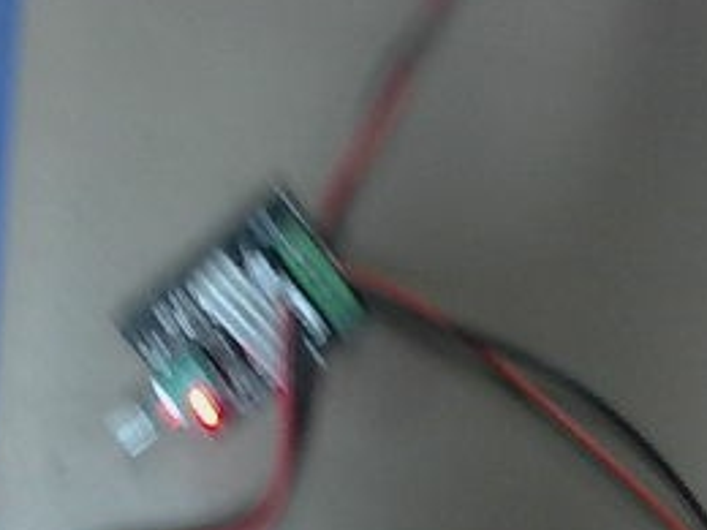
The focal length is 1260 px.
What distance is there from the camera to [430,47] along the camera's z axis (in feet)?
0.984

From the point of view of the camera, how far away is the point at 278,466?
1.025 feet

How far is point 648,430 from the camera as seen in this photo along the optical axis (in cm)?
31.2

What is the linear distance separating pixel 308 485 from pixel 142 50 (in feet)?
0.369

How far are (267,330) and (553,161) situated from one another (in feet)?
0.260

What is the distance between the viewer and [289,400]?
12.16 inches

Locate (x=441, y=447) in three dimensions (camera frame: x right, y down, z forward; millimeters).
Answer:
(22, 45, 312)

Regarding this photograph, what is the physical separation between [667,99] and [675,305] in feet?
0.161

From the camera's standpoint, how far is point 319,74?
11.83 inches

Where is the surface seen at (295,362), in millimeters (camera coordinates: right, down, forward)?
(-14, 24, 309)

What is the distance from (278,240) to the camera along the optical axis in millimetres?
305

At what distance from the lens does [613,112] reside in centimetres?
30.1

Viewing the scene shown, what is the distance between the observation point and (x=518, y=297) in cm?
30.7

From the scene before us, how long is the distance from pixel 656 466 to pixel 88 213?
0.153m

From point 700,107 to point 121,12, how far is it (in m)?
0.137

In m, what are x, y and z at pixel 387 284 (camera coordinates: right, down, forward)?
(0.008, 0.005, 0.307)

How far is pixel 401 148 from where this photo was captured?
0.302m
